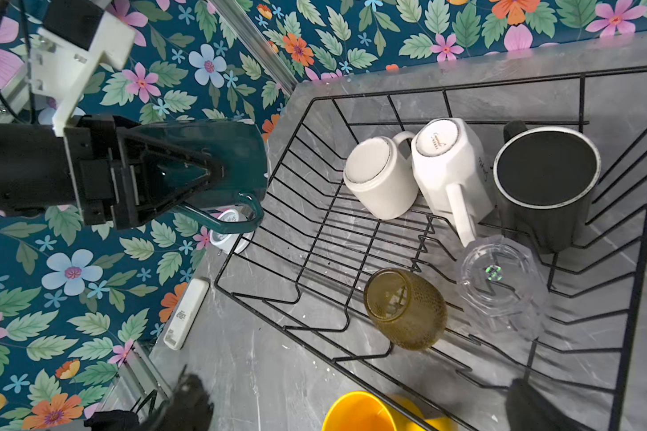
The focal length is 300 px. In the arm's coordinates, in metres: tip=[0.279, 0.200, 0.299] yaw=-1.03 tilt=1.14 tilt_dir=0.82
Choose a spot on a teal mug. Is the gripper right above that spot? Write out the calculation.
Teal mug: at (230, 150)
Going straight down, the gripper lands at: (500, 424)
Gap right in the picture ≈ -0.136 m
Gap up in the picture ≈ 0.191 m
Picture right, in the arm's axes = (cos(yaw), sin(yaw)) = (cos(-1.03), sin(-1.03)) = (0.515, -0.857)
Picture up, in the arm's axes = (-sin(yaw), cos(yaw)) = (0.857, 0.515)
Move = gap right × picture right + gap up × picture up = -0.136 × (0.515, -0.857) + 0.191 × (0.857, 0.515) = (0.094, 0.215) m
Goal = tip + move = (0.279, 0.200) + (0.094, 0.215) = (0.373, 0.415) m
Length of the move = √(0.094² + 0.215²) = 0.235 m
Lined up (within 0.02 m)? 0.235 ≥ 0.02, so no
